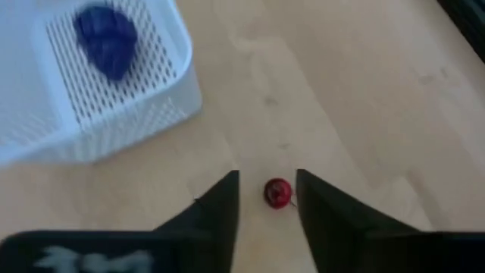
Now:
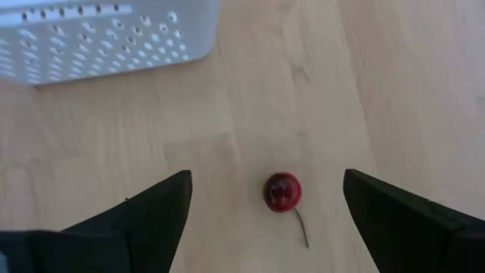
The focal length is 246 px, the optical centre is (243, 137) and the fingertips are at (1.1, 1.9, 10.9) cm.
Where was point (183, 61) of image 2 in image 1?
[183, 118]
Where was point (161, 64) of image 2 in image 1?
[169, 125]
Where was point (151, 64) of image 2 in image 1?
[163, 126]
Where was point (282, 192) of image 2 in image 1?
[277, 193]
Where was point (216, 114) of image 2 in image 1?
[217, 148]
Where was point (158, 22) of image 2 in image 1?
[162, 104]
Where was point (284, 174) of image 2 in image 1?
[275, 179]
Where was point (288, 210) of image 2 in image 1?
[285, 205]
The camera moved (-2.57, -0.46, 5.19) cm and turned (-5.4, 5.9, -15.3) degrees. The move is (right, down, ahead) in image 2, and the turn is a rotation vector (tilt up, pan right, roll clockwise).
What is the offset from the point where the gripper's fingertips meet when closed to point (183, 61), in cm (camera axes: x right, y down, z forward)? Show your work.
Same point in image 1: (183, 118)
Lens distortion: small, but there's too little parallax to triangulate reliably
Estimated depth ≈ 15.2 cm
Right of the camera = (x − centre x) × depth ÷ focal length = (183 − 243) × 15.2 ÷ 246 = -3.7 cm
Down from the camera = (y − centre y) × depth ÷ focal length = (61 − 137) × 15.2 ÷ 246 = -4.7 cm
Offset = (right, down, depth) − fingertips = (-3.7, -4.7, 15.2) − (1.1, 1.9, 10.9) = (-4.8, -6.6, 4.3) cm
Between the fingers? no
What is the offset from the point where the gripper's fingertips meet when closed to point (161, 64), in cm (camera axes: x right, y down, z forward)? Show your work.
Same point in image 1: (169, 125)
Lens distortion: small
With the camera's turn undone = (169, 125) rotated by (5.4, -5.9, 15.3) degrees = (149, 77)
Parallax in y = 77 − 64 = 13 px
Pixels from centre = 77 − 137 = -60 px
Depth = (focal length × move down − pixels from centre × move ahead) ÷ parallax = (246 × (-0.46) − (-60) × 5.19) ÷ 13 = (-113.16 − (-311.4)) ÷ 13 = 198.24 ÷ 13 = 15.2 cm
Right of the camera = (x − centre x) × depth ÷ focal length = (161 − 243) × 15.2 ÷ 246 = -5.1 cm
Down from the camera = (y − centre y) × depth ÷ focal length = (64 − 137) × 15.2 ÷ 246 = -4.5 cm
Offset = (right, down, depth) − fingertips = (-5.1, -4.5, 15.2) − (1.1, 1.9, 10.9) = (-6.2, -6.4, 4.3) cm
Between the fingers? no
